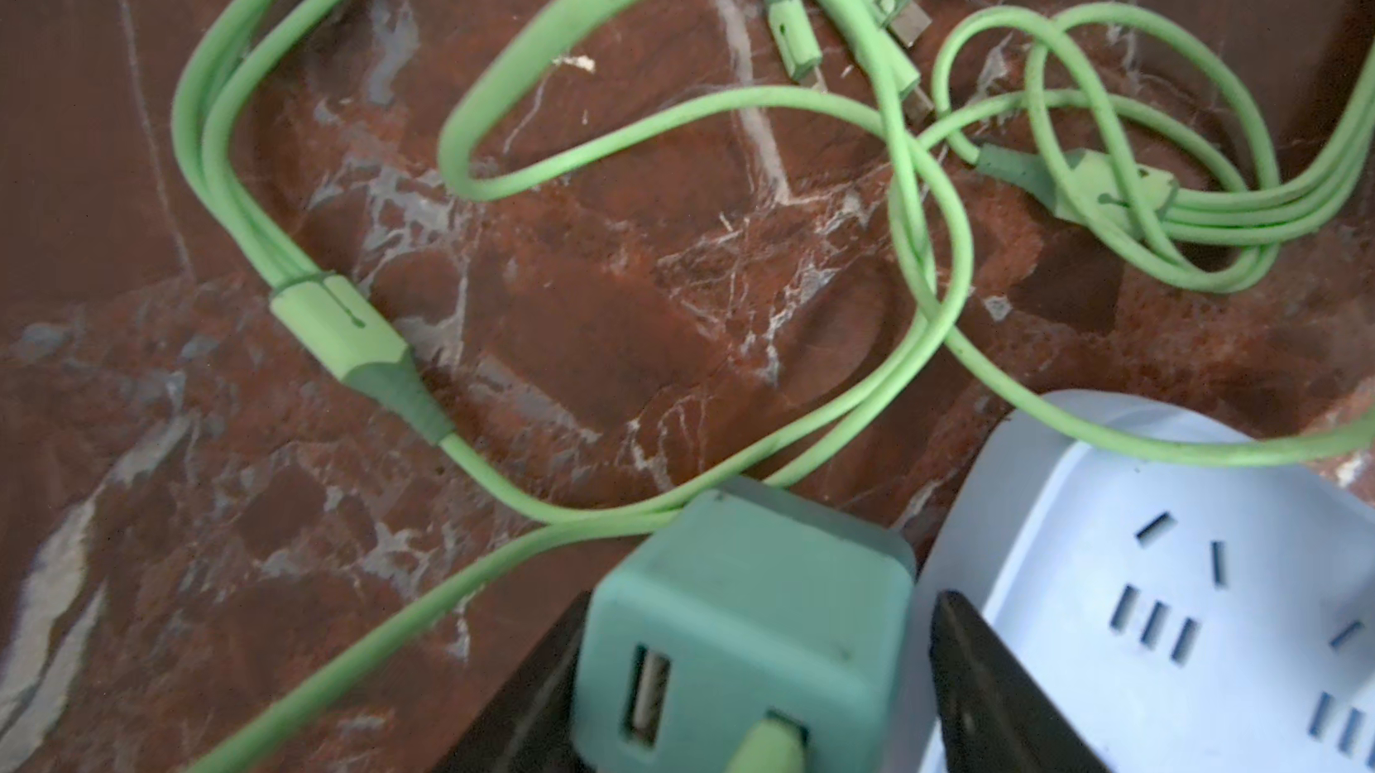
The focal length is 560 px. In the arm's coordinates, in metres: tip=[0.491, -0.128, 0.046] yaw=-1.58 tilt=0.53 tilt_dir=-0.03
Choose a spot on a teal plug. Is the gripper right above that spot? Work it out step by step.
Teal plug: at (751, 614)
Spot straight below the gripper: (765, 628)
Offset right in the picture ≈ -0.002 m
Offset up in the picture ≈ 0.013 m
Picture right, in the arm's axes = (cos(yaw), sin(yaw)) = (cos(-1.58), sin(-1.58)) = (-0.009, -1.000)
Picture up, in the arm's axes = (-sin(yaw), cos(yaw)) = (1.000, -0.009)
Move = offset right × picture right + offset up × picture up = -0.002 × (-0.009, -1.000) + 0.013 × (1.000, -0.009) = (0.013, 0.002) m
Target = tip + move = (0.491, -0.128) + (0.013, 0.002) = (0.504, -0.126) m
Length of the move = √(0.013² + 0.002²) = 0.013 m
Lined up (within 0.02 m)? 0.013 < 0.02, so yes
